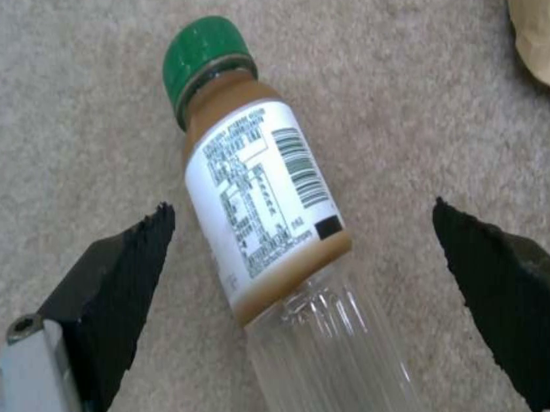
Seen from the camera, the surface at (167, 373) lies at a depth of 14.7 cm.
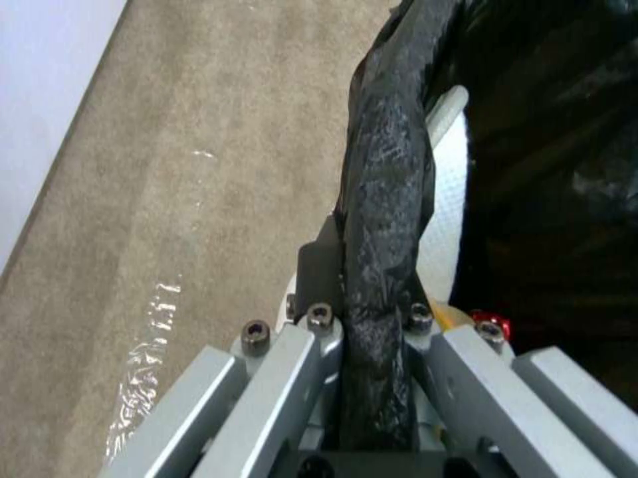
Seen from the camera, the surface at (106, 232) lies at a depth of 51.5 cm.
